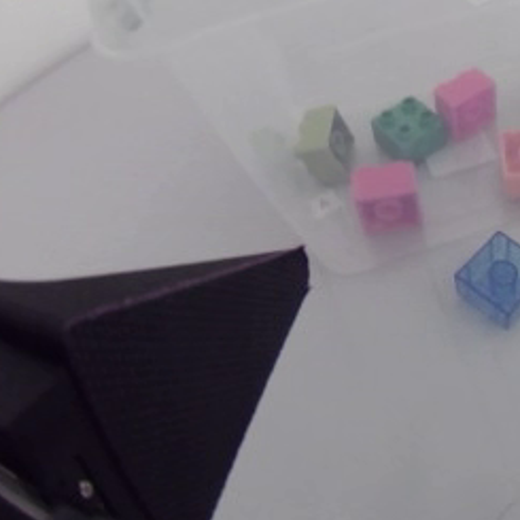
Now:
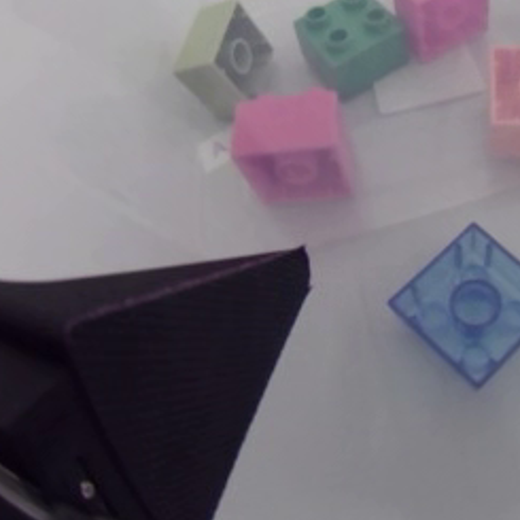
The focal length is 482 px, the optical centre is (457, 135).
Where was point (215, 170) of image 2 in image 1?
[323, 217]
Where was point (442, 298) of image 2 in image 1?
[484, 270]
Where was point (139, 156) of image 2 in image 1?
[261, 211]
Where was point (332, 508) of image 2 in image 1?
[422, 415]
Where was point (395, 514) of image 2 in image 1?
[463, 413]
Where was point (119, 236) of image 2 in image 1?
hidden
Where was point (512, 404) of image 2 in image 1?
out of view
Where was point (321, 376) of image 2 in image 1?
[411, 333]
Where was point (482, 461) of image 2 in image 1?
[514, 374]
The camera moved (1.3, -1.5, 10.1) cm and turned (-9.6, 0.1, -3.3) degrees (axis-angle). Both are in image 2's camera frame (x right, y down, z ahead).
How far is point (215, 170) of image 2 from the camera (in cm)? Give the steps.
Match in image 1: (323, 217)
Lens distortion: too large to triangulate
Depth by eye ≈ 16.0 cm
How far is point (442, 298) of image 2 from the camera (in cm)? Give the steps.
Match in image 1: (484, 270)
Lens distortion: too large to triangulate
Depth by eye ≈ 11.4 cm
